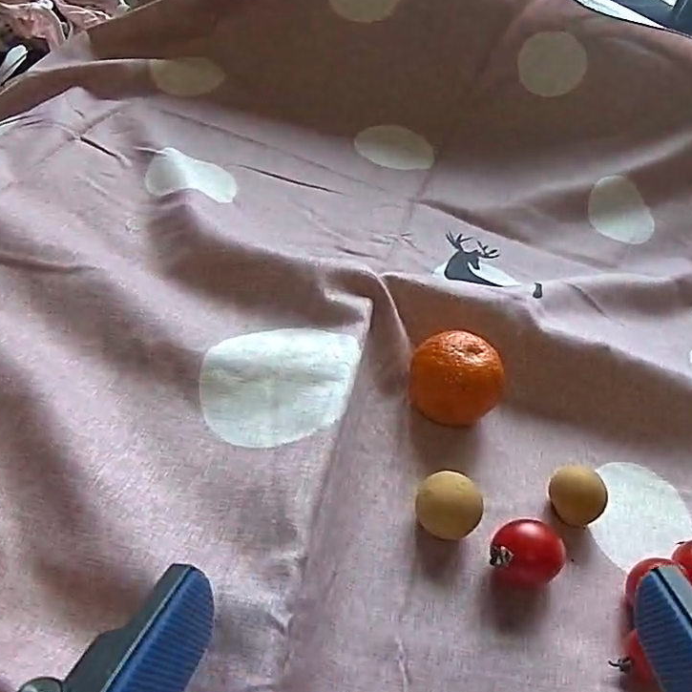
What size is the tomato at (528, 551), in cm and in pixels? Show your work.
True span ≈ 2.6 cm
Edges: (528, 518), (528, 586)
Span in pixels = 586 − 518 = 68 px
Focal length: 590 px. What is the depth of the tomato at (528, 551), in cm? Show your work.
Distance = focal length × true span / span in pixels = 590 × 2.6 / 68 = 22.6 cm
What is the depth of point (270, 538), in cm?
17.5
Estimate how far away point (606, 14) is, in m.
0.47
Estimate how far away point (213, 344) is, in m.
0.23
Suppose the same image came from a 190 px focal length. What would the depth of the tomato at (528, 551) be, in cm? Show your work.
Distance = focal length × true span / span in pixels = 190 × 2.6 / 68 = 7.3 cm
